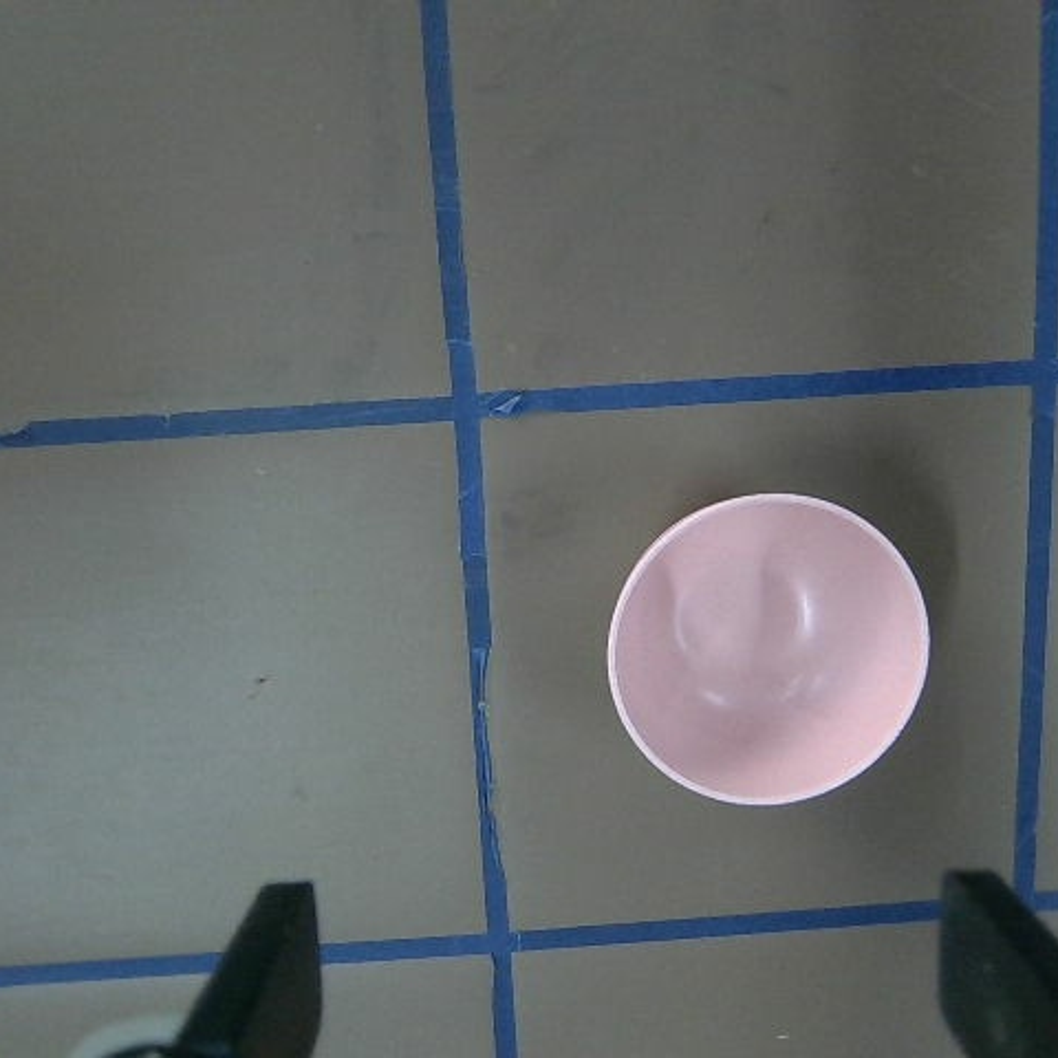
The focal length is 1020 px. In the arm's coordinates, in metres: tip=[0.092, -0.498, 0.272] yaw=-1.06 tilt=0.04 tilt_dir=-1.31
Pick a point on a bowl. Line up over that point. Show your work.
Bowl: pixel (768, 646)
Going straight down, the gripper lands at: (556, 599)
Error right in the picture ≈ 0.088 m
Error up in the picture ≈ -0.022 m
Picture right, in the arm's axes = (cos(yaw), sin(yaw)) = (cos(-1.06), sin(-1.06)) = (0.489, -0.872)
Picture up, in the arm's axes = (-sin(yaw), cos(yaw)) = (0.872, 0.489)
Move = error right × picture right + error up × picture up = 0.088 × (0.489, -0.872) + (-0.022) × (0.872, 0.489) = (0.024, -0.087) m
Goal = tip + move = (0.092, -0.498) + (0.024, -0.087) = (0.116, -0.585) m
Length of the move = √(0.024² + (-0.087)²) = 0.090 m
Lined up before the move (within 0.02 m)? 0.090 ≥ 0.02, so no
